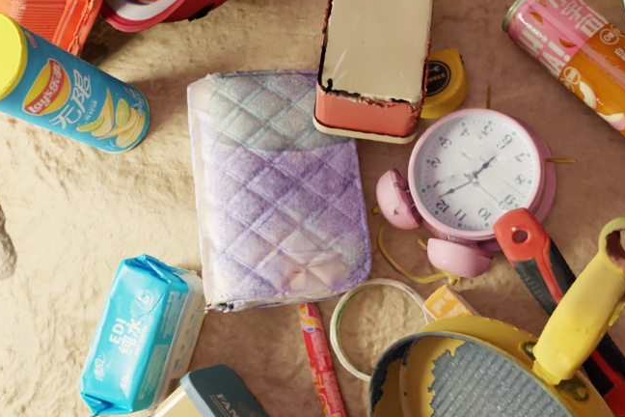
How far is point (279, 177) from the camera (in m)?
0.69
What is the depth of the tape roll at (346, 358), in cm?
72.8
